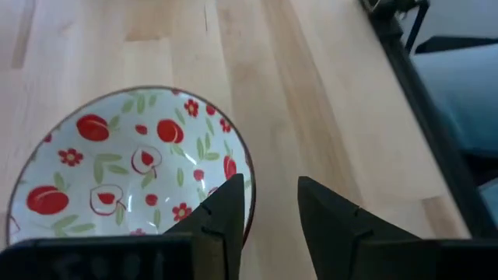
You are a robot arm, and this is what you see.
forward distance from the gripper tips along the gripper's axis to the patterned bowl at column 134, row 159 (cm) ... 6.0
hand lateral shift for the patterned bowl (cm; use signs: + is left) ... 9.0
